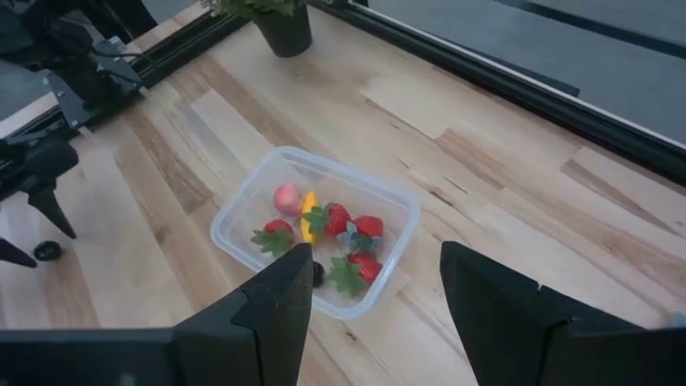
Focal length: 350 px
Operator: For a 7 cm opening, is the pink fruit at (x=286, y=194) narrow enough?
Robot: yes
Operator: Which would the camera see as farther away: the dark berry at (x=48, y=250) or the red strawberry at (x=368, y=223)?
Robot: the dark berry
